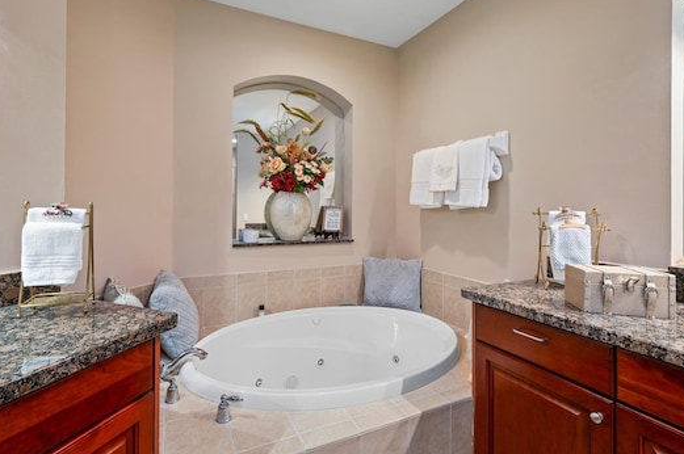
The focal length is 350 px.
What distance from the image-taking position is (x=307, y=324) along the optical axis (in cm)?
236

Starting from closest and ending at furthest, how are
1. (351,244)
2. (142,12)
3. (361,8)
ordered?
(142,12)
(361,8)
(351,244)

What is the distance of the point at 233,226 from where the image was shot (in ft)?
8.15

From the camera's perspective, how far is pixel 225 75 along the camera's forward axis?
88.5 inches

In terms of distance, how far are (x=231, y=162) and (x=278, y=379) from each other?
4.58 ft

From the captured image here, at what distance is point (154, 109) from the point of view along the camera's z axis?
1940mm

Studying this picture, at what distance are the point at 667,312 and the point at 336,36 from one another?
2.48m

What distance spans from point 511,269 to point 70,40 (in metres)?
2.45

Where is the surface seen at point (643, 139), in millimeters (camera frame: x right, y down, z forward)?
(1176, -346, 1433)

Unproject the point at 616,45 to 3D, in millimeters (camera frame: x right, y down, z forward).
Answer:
(1146, -767, 1508)

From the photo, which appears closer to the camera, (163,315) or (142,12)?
(163,315)

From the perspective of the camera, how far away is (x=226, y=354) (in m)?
1.98

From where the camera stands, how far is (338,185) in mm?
2882

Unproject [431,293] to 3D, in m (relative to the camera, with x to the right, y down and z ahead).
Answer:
(0.62, 0.46, 2.55)

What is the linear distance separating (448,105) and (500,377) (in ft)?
5.67

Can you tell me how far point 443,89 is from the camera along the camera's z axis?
7.94 ft

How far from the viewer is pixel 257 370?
2097 millimetres

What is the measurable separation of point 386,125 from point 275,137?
93 centimetres

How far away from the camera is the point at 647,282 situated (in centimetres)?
109

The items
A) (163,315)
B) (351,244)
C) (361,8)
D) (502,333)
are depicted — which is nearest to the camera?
(163,315)

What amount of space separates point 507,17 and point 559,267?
1.43 meters

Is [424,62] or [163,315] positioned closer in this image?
[163,315]

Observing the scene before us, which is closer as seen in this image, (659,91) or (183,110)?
(659,91)
